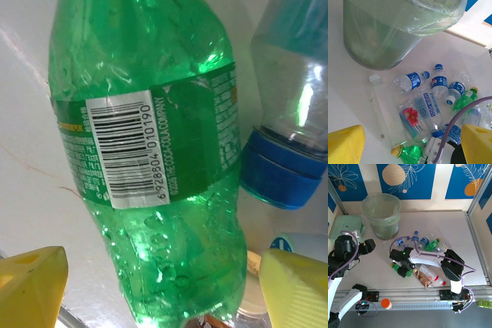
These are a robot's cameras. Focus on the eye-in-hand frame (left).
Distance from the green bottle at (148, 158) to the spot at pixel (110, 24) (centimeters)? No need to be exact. Approximately 3 centimeters.
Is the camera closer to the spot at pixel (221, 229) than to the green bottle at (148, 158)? No
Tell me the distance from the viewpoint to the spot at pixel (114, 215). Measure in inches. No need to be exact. 3 inches or so.
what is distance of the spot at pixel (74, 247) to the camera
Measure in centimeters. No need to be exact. Around 16 centimeters.
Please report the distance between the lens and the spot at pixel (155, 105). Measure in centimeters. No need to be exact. Maybe 6 centimeters.
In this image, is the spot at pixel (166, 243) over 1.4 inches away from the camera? Yes
